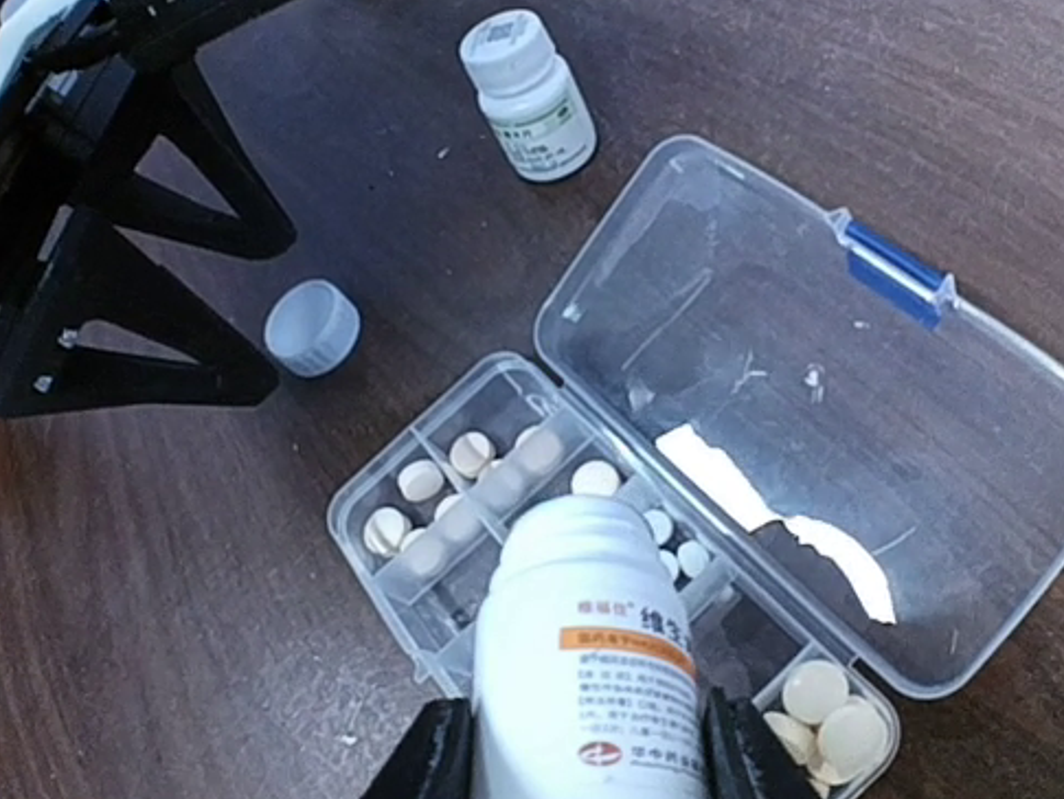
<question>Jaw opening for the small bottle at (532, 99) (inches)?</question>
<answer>around 1.1 inches</answer>
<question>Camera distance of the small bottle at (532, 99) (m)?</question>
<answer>around 0.209 metres</answer>
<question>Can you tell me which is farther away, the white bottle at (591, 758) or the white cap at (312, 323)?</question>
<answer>the white cap</answer>
